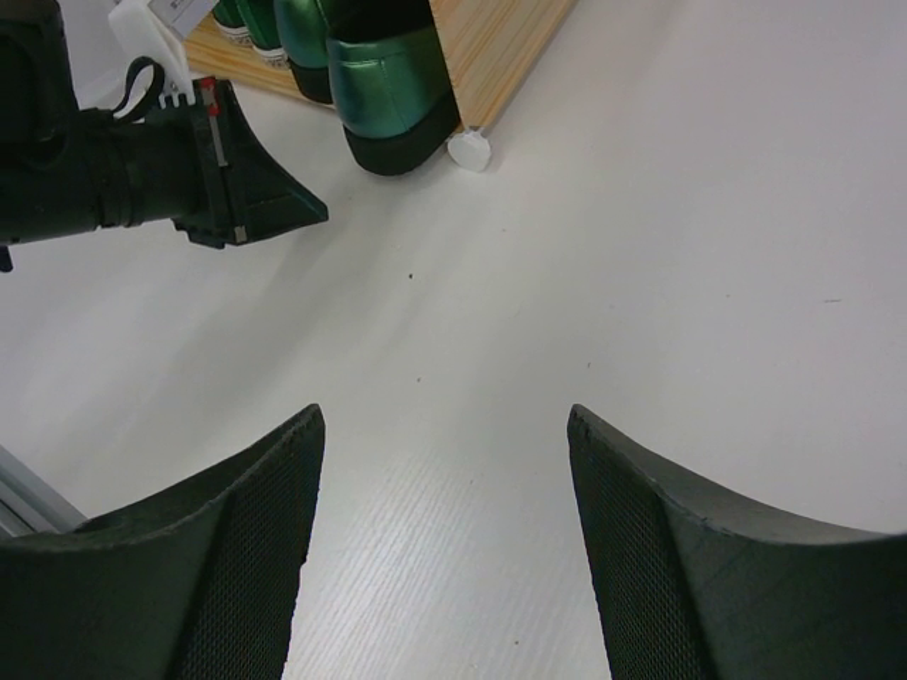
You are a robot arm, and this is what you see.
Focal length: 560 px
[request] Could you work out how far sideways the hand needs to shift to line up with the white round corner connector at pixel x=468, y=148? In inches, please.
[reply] Right by 0.7 in.
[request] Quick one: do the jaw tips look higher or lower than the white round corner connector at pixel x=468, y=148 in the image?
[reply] Lower.
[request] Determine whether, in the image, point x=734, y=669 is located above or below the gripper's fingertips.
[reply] Below.
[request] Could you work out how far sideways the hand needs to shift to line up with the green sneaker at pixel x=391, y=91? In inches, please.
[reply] Left by 1.5 in.
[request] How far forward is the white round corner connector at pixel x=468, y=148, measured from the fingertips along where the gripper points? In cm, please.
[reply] ~33.1 cm.
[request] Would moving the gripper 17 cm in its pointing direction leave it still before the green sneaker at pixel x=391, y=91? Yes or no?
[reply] Yes.
